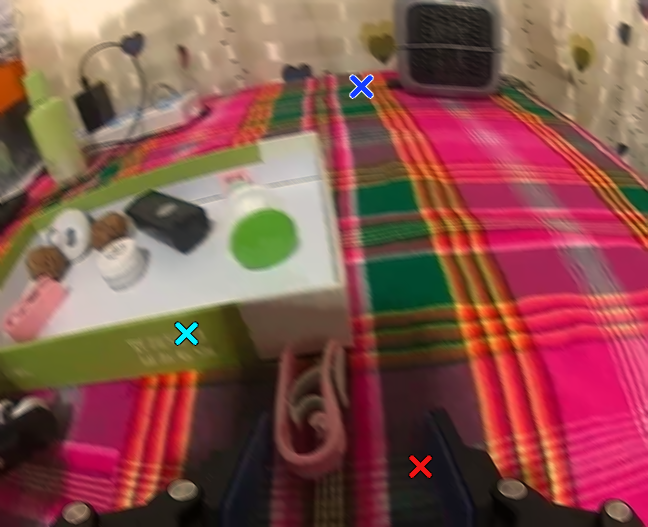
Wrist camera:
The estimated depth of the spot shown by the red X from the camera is 10.8 cm.
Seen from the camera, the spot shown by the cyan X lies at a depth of 13.2 cm.
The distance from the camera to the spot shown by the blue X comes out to 44.2 cm.
